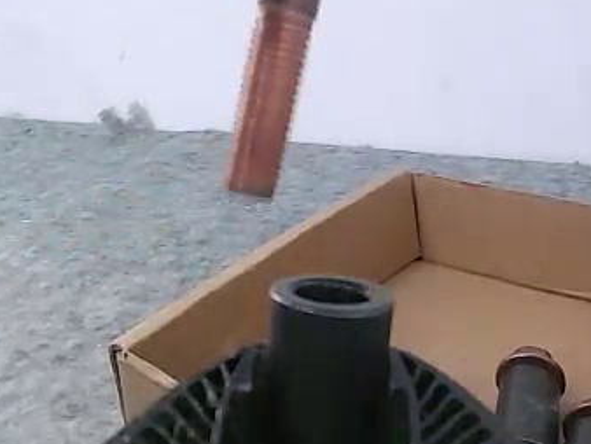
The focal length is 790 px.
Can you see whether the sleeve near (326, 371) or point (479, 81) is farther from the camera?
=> Point (479, 81).
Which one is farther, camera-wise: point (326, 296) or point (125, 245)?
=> Point (125, 245).
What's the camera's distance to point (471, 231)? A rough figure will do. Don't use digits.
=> Twelve inches.
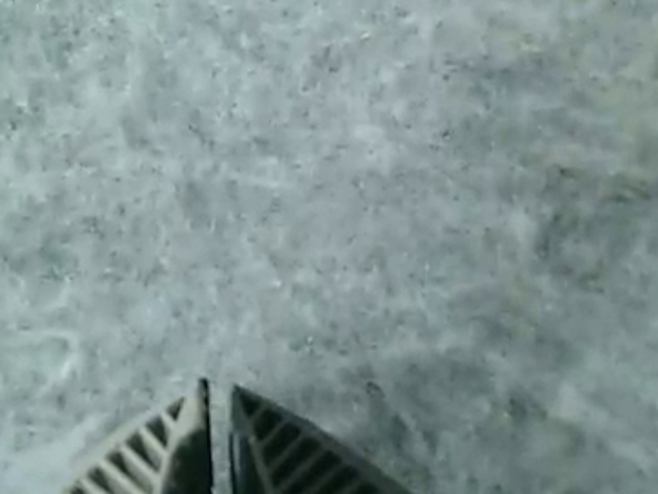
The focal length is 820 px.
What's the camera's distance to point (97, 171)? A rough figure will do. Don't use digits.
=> Six inches.
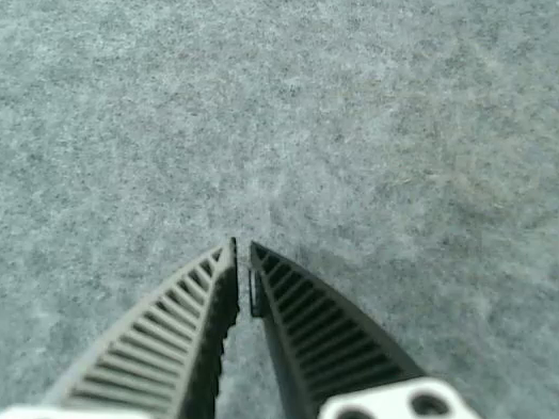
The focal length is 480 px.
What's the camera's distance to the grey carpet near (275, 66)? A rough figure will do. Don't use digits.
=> Seven inches.
